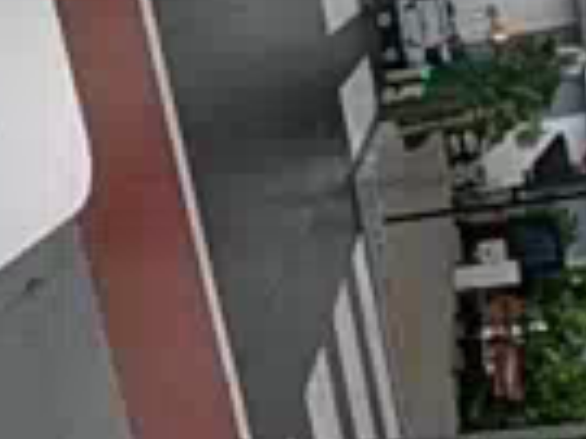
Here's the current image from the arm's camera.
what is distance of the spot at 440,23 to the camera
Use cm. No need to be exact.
955 centimeters
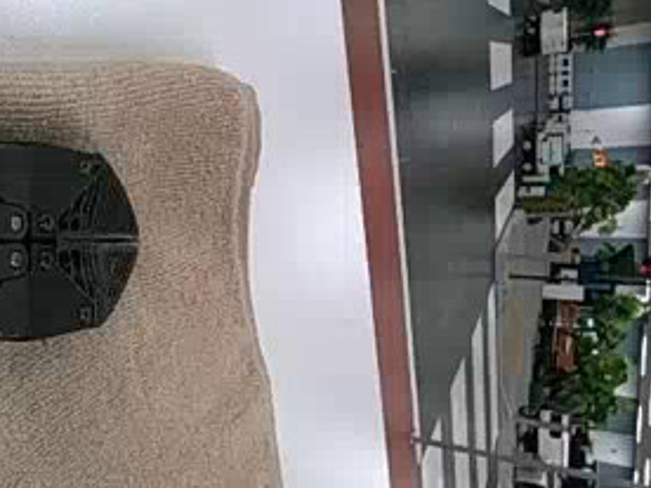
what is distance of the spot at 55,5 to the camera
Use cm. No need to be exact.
20 centimeters
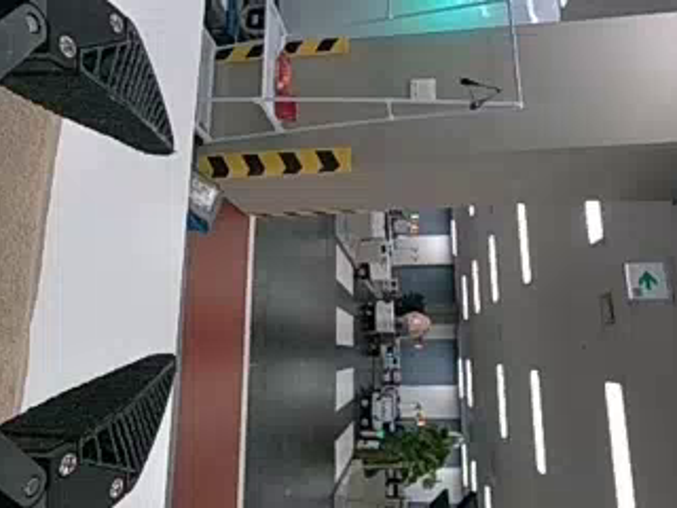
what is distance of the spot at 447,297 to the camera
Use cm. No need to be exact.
1312 centimeters
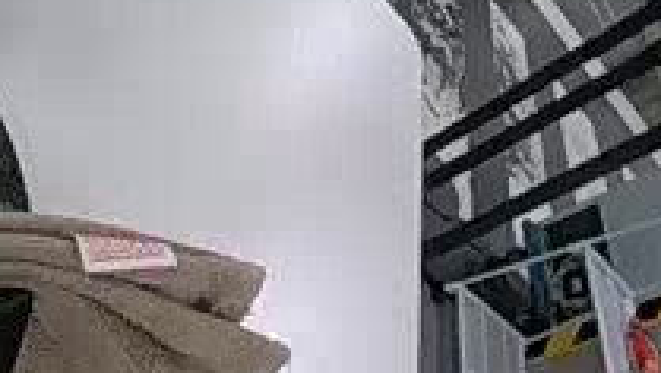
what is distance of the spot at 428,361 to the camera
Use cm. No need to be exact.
203 centimeters
